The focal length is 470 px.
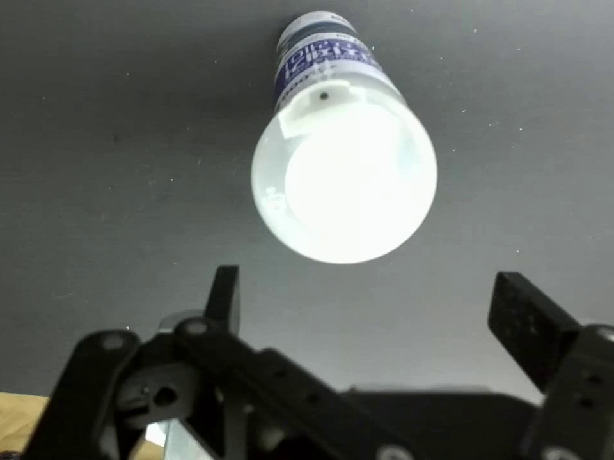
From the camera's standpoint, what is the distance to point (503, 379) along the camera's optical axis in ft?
1.798

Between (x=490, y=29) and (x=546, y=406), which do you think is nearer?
(x=546, y=406)

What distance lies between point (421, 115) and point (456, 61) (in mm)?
46

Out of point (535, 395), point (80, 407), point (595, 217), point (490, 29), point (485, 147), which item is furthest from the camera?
point (535, 395)

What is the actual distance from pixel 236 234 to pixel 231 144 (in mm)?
89

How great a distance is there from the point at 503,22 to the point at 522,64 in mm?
36

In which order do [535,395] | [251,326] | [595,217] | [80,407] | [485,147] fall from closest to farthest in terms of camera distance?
[80,407] → [485,147] → [595,217] → [251,326] → [535,395]

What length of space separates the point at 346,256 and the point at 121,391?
8.9 centimetres

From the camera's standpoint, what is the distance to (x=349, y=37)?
25.3cm

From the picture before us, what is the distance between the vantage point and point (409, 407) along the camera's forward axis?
0.093 meters

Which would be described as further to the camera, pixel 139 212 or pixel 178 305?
pixel 178 305

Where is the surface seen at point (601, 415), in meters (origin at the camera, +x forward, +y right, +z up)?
(0.084, 0.051, -0.032)

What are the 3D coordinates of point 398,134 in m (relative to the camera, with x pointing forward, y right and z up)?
(0.148, 0.028, 0.030)

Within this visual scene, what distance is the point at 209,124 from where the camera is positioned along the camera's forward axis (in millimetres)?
369

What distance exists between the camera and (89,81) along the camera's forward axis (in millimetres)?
346

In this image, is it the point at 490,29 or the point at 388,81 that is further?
the point at 490,29

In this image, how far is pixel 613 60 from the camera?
35.8 centimetres

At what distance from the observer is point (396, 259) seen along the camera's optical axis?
0.449 metres

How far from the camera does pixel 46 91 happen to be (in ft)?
1.143

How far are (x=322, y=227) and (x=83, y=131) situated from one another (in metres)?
0.289

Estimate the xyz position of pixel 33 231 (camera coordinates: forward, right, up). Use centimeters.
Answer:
(41.5, -25.0, -0.1)

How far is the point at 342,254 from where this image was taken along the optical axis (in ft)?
0.535

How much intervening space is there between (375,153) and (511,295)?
62mm
